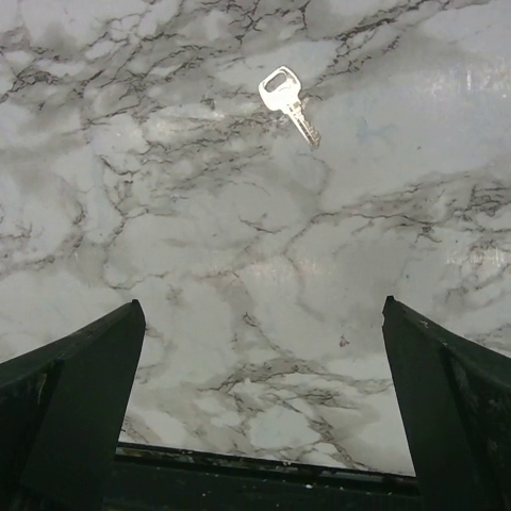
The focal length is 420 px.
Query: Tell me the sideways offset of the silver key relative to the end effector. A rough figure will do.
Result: 1 centimetre right
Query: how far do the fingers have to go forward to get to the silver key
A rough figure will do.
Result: 16 centimetres
